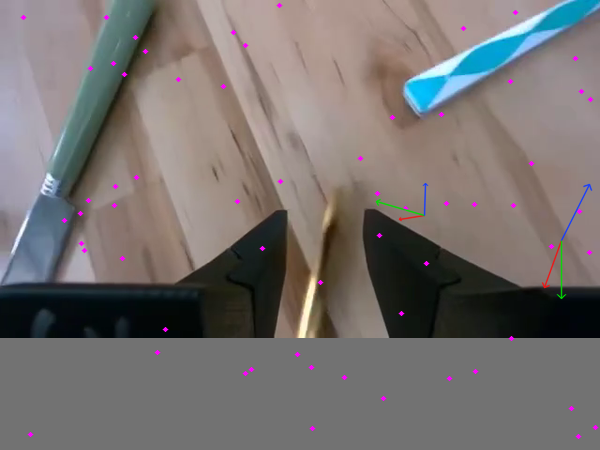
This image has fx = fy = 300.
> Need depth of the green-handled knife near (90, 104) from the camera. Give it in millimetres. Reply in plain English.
Seen from the camera, the green-handled knife near (90, 104) lies at a depth of 130 mm.
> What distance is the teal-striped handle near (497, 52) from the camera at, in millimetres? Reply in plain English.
The camera is separated from the teal-striped handle near (497, 52) by 113 mm.
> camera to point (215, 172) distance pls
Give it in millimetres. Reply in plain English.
The camera sees point (215, 172) at a depth of 127 mm.
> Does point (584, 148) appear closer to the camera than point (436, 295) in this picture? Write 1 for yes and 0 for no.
0
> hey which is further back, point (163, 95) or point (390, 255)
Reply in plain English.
Of the two, point (163, 95) and point (390, 255), the farther is point (163, 95).
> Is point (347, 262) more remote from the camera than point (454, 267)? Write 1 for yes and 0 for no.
1
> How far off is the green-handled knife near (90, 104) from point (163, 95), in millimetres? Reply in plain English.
The segment joining point (163, 95) and the green-handled knife near (90, 104) has a length of 31 mm.
